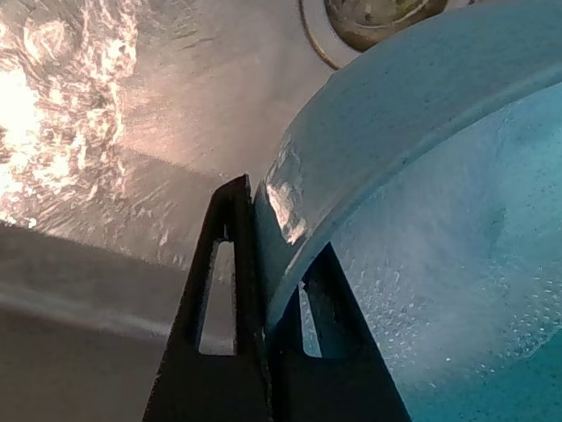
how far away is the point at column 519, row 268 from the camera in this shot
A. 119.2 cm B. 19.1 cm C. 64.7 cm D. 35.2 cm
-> B. 19.1 cm
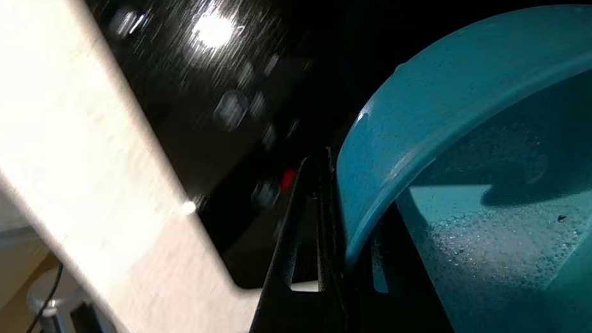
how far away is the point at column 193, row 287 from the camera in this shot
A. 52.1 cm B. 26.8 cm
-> B. 26.8 cm
